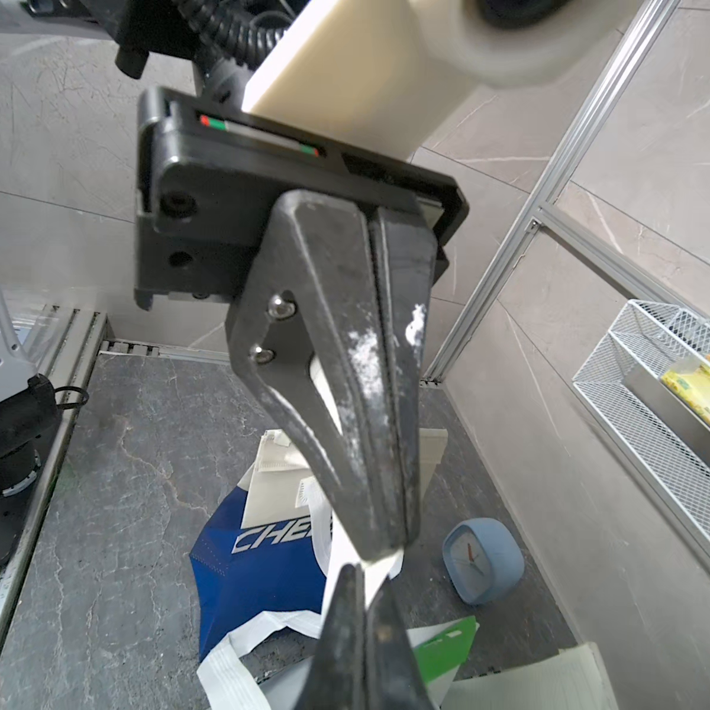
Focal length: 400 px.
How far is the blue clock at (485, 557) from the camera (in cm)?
56.5
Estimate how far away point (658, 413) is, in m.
0.56
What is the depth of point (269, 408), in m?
0.11
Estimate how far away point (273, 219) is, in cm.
9.1
